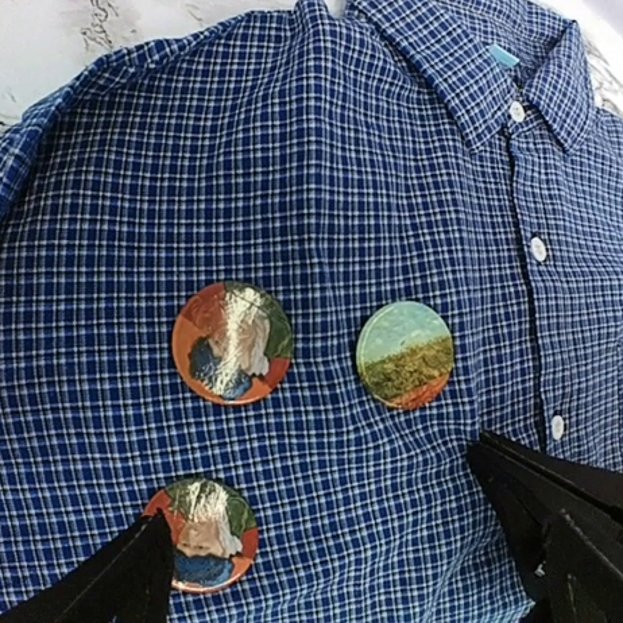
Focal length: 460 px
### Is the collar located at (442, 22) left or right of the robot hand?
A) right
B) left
A)

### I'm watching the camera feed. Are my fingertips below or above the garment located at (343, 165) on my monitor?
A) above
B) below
B)

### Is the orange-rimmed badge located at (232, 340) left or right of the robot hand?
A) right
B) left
B)

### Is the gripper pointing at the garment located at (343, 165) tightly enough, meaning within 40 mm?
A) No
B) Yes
A)

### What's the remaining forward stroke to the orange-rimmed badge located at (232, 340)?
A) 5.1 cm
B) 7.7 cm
B)

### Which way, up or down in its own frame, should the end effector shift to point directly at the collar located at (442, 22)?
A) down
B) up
B)

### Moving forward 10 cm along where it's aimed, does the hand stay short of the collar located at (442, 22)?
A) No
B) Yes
B)

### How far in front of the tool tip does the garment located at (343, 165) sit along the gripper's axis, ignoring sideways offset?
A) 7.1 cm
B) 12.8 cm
B)

